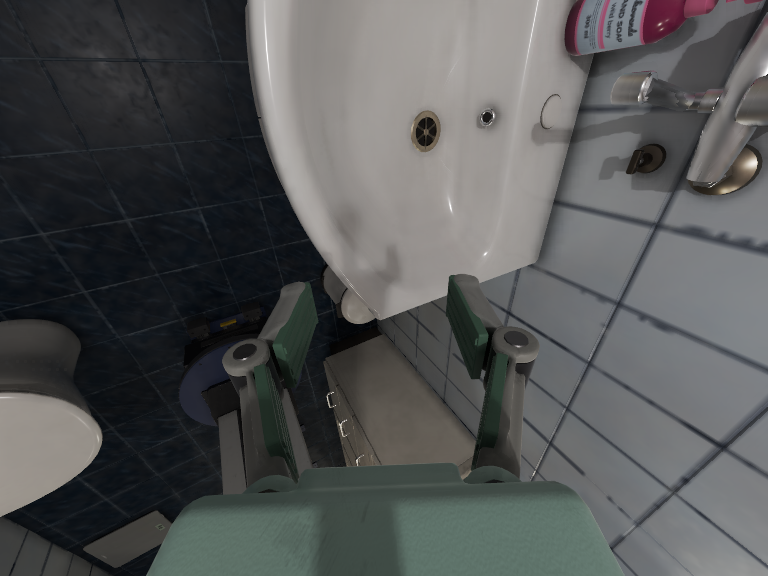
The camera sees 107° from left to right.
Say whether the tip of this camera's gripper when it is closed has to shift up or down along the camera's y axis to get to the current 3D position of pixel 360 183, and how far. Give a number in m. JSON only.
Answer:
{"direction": "up", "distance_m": 0.170}

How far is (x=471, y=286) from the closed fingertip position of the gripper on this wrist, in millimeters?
43

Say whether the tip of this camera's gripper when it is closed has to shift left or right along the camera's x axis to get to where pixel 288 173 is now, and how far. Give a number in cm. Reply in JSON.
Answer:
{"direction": "left", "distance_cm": 9.8}

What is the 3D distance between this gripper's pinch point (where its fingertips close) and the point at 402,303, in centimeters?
32.9

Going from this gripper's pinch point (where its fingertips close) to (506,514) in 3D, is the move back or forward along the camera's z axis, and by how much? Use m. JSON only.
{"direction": "back", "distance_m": 0.091}

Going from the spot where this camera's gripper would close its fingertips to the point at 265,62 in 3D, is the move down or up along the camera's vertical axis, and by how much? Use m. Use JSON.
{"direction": "up", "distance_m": 0.206}

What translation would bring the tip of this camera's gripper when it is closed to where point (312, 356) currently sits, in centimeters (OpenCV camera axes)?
(-38.5, 35.9, 139.0)

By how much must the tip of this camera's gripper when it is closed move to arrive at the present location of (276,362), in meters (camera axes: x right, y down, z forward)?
(-0.041, 0.019, -0.024)

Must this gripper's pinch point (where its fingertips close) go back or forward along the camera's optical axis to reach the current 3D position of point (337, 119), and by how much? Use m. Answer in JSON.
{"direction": "forward", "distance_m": 0.233}

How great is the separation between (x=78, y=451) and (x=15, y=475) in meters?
0.11

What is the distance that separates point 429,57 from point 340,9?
6.38 inches

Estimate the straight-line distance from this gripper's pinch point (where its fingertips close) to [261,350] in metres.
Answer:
0.06

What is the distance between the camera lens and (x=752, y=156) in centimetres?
32.6

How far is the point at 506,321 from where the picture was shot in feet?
2.47

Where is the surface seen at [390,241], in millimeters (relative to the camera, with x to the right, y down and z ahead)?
(11, -79, 480)

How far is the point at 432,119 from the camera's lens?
469 millimetres

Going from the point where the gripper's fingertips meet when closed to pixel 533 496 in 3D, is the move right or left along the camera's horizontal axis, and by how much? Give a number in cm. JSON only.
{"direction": "right", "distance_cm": 2.6}

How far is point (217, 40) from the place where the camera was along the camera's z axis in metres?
0.81

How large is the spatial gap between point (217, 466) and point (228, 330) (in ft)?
3.02

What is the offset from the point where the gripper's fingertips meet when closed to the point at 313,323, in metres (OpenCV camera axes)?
(-0.034, 0.007, 0.005)
